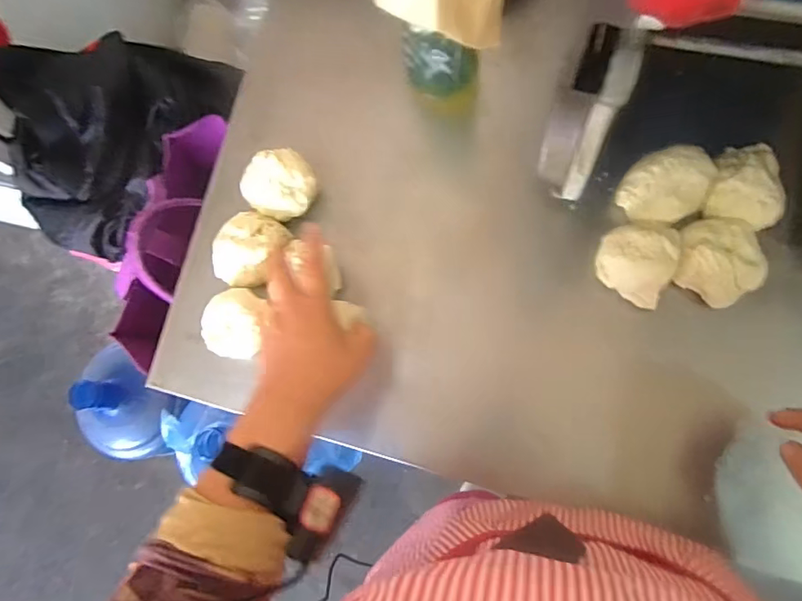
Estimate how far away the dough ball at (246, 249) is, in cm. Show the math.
Endpoints: (268, 216), (227, 285)
Real span ≈ 7.7 cm
Apparent span = √((268 - 227)² + (285 - 216)²) = 80 px
Focal length ≈ 520 px
Depth = focal length · real span / apparent span = 520 · 7.7 / 80 = 50.0 cm
